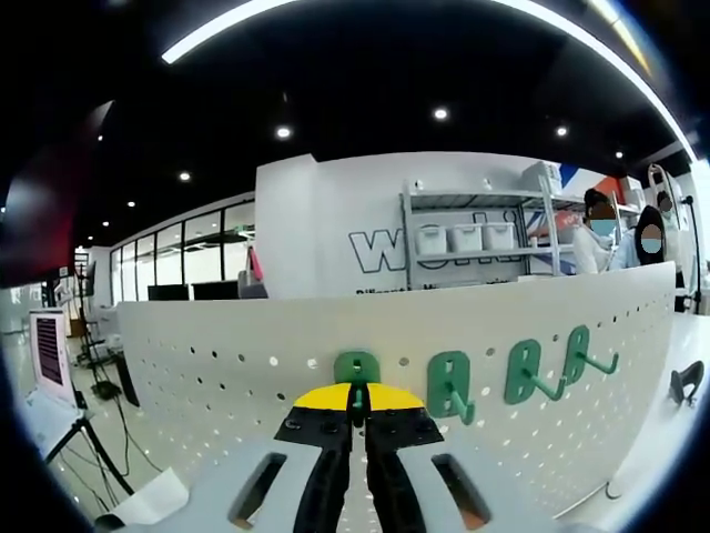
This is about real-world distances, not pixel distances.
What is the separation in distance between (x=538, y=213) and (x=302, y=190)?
2.878 metres

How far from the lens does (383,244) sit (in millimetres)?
2516

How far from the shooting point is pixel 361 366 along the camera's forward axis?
0.396 ft

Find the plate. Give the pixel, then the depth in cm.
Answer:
(200,366), 14.1 cm

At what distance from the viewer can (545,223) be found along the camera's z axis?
2110 millimetres

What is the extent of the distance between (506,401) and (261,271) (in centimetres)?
253.3

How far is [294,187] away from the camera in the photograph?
2.444 meters

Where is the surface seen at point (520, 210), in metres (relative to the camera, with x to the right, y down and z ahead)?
(1.945, -0.777, 2.256)

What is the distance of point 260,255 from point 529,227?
3193 millimetres

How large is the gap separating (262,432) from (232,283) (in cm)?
347.9

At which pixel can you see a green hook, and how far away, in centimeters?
(355, 368), 12.1 centimeters

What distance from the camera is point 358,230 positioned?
254.4 cm

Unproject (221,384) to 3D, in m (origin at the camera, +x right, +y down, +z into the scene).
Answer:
(-0.102, 0.082, 0.139)

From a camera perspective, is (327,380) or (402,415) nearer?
(402,415)

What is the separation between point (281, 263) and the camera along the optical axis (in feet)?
7.967

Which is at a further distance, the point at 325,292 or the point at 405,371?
the point at 325,292

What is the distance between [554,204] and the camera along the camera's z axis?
191.2 centimetres

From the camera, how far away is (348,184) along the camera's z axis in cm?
256.8

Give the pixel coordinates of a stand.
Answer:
(84, 423)
